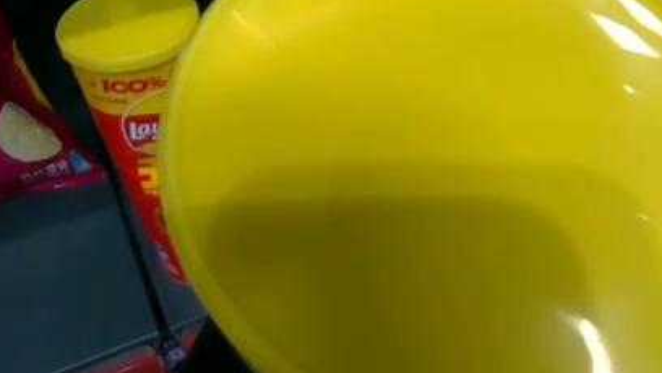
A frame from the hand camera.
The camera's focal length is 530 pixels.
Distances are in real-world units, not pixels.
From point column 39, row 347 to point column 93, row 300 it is 5 cm.
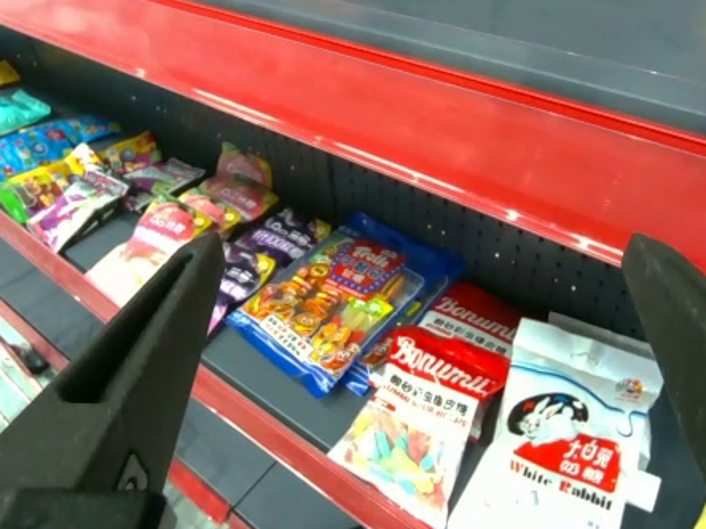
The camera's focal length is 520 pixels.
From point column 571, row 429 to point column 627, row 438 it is 5 cm.
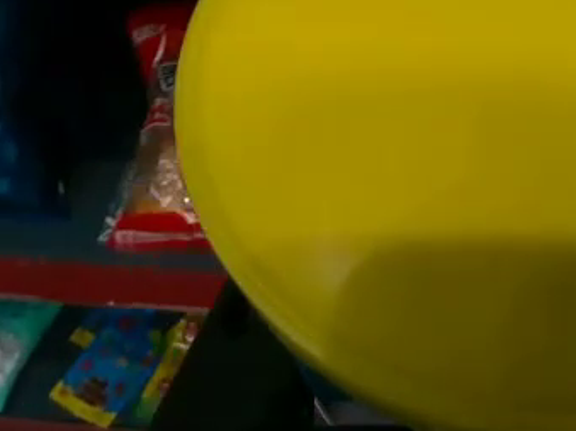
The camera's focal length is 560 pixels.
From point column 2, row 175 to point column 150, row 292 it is 19 cm.
